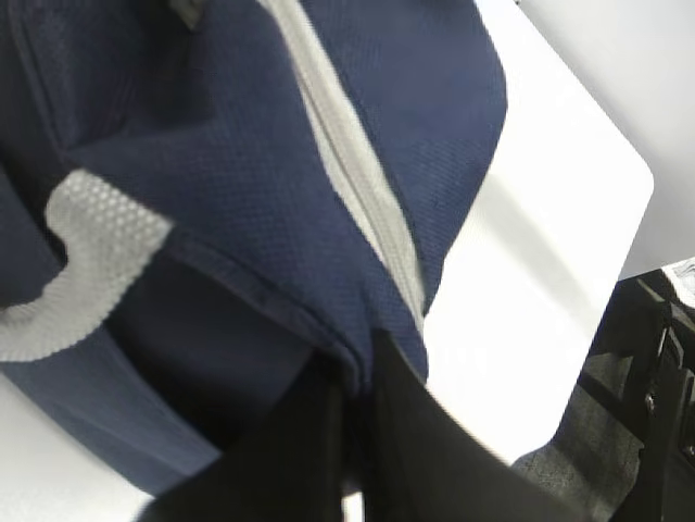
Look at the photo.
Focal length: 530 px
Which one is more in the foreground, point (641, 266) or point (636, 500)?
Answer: point (636, 500)
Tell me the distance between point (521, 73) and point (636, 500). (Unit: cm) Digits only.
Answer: 37.6
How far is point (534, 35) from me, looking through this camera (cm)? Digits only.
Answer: 54.7
